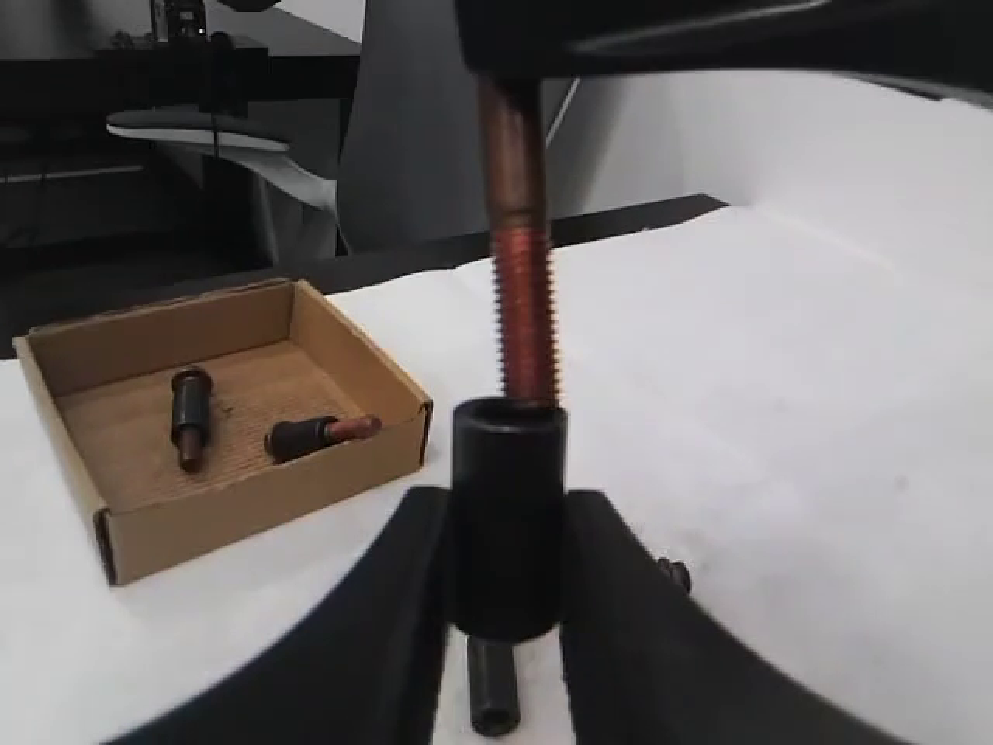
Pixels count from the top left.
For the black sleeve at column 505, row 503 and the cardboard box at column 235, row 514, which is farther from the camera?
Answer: The cardboard box.
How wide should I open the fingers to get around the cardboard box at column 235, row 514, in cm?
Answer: 15.7 cm.
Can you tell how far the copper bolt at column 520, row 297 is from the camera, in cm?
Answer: 11.8 cm.
